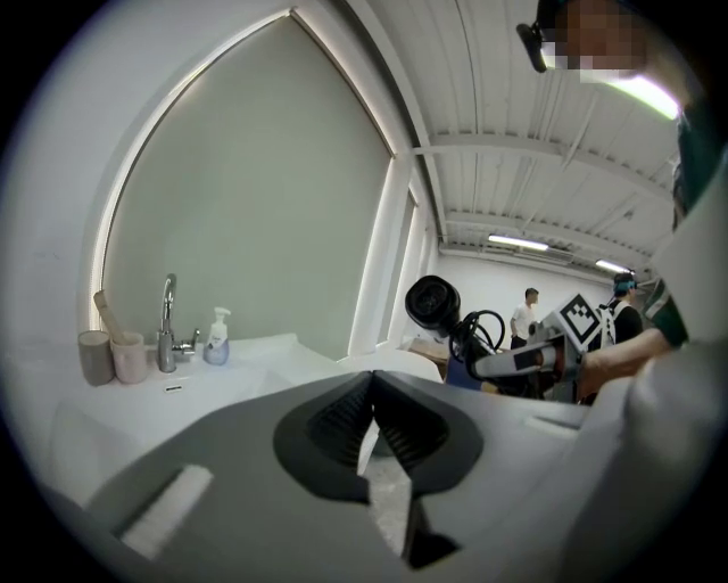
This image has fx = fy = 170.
> Which is nearer to us in this shot, the point at [295, 281] or the point at [304, 375]? Answer in a sentence.
Weighing the point at [295, 281] against the point at [304, 375] for camera distance, the nearer is the point at [304, 375].
> Which is nearer to us in this shot, the point at [374, 313] or the point at [412, 173]? Answer in a sentence.
Weighing the point at [374, 313] against the point at [412, 173] for camera distance, the nearer is the point at [374, 313].
> Which is nearer to us in this shot, the point at [217, 296] or the point at [424, 203]? Answer in a sentence.
Weighing the point at [217, 296] against the point at [424, 203] for camera distance, the nearer is the point at [217, 296].
> Find the depth of the point at [509, 206]. A rough figure will do. Answer in a sentence.
The point at [509, 206] sits 7 ft from the camera.
